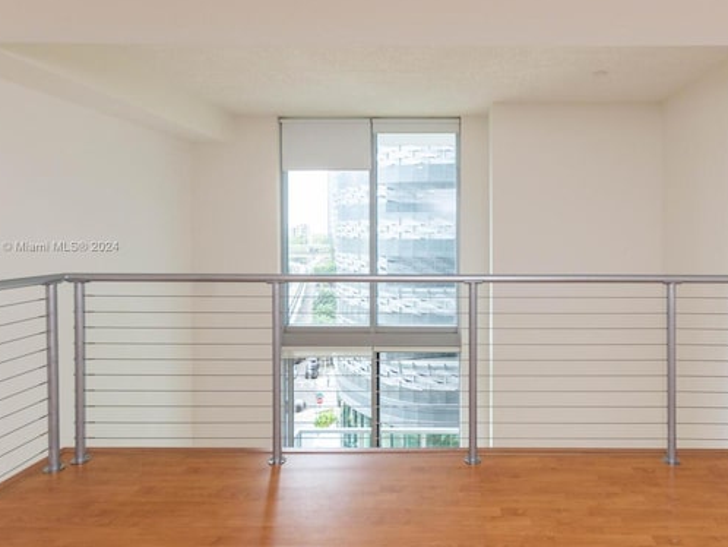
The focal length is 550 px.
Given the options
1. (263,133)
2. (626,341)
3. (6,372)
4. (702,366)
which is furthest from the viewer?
(263,133)

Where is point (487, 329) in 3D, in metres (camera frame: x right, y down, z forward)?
(1.05, 0.48, 4.62)

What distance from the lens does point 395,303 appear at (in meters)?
5.15

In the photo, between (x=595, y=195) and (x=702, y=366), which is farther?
(x=595, y=195)

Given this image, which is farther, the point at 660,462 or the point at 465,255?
the point at 465,255

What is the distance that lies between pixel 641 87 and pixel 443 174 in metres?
1.82

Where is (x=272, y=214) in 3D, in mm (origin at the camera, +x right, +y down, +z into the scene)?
(-831, -548, 5056)

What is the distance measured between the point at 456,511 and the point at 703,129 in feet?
9.94

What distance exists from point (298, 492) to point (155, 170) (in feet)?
10.4

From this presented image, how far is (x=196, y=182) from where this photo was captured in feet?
16.7

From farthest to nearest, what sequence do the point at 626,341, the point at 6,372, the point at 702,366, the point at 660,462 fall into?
the point at 626,341
the point at 702,366
the point at 6,372
the point at 660,462

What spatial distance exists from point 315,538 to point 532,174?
3.37 m

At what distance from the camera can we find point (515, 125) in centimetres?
428

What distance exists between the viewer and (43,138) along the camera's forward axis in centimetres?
310

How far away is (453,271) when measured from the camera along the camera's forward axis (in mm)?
5058

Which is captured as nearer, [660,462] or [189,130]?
[660,462]

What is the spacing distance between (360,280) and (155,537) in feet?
3.68

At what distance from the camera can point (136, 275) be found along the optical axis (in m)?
2.21

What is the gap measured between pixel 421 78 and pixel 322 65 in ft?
2.27

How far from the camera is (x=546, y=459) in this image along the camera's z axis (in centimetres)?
224

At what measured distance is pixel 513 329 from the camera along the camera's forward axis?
14.2ft

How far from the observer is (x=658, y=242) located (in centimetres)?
424

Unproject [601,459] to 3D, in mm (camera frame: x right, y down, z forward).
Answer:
(974, 762, 2219)
